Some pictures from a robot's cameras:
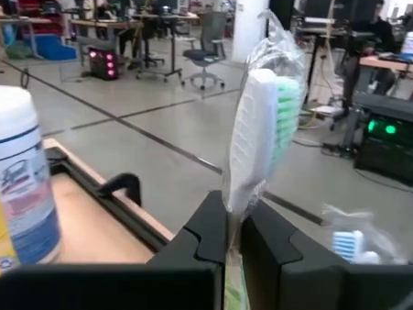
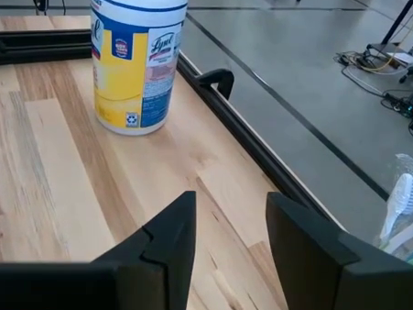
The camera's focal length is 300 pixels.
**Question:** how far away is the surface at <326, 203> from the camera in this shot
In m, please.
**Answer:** Around 1.59 metres.

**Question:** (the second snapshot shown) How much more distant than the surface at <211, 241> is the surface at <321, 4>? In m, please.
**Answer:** Around 3.84 metres.

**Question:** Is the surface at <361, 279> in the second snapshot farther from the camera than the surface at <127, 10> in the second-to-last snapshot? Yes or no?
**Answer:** No.

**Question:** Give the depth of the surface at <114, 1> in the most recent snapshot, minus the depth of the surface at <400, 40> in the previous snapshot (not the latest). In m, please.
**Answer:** -2.15 metres.

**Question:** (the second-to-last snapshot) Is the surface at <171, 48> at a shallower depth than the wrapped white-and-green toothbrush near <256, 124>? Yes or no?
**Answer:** No.

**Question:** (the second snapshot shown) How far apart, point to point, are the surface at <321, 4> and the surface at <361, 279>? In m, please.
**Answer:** Around 4.91 metres.

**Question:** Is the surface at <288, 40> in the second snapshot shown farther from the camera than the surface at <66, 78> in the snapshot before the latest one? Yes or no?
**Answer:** No.

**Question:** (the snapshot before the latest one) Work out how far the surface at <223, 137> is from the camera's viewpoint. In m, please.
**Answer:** Around 2.92 metres.

